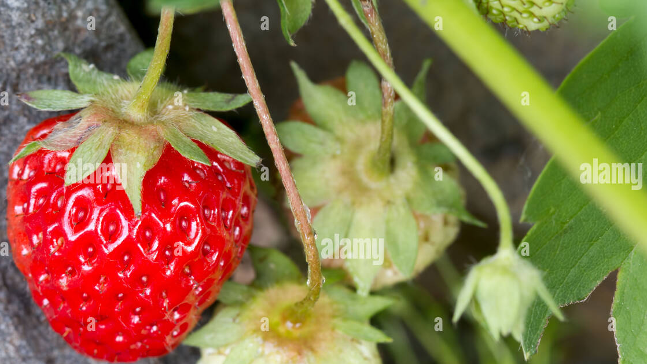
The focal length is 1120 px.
**How wide must the gripper open to fit around the green unripe strawberry at (367, 195)? Tell me briefly.**
About 2.0 cm across.

**Determine whether the red ripe strawberry at (127, 217) is narrower than 6 cm. True or false?**
True.

**how long is the thing, the green unripe strawberry at (367, 195)
Tell me briefly.**
3.2 cm, roughly.

**How long is the green calyx at (131, 124) in actual size? Tell me briefly.**
Around 2.6 cm, longest side.

**Depth reading at the green calyx at (131, 124)? Tell me briefly.**
Approximately 12.9 cm.

**In this picture, how far from the camera is the green unripe strawberry at (367, 195)? Tell me briefly.**
14.7 cm.

